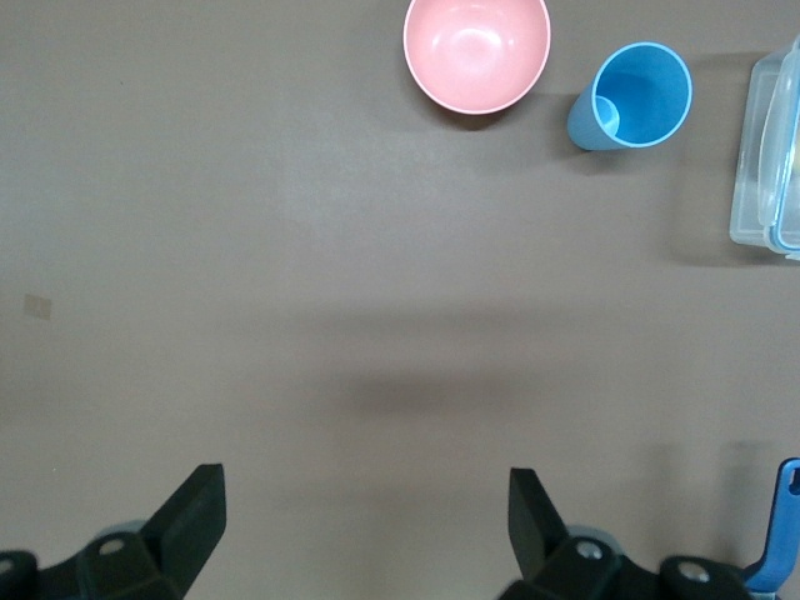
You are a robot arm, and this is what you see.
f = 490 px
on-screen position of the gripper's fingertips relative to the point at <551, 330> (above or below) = below
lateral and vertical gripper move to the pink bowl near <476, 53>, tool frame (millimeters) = right: 87, up: 268
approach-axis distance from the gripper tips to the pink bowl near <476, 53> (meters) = 0.34
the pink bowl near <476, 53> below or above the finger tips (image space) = above
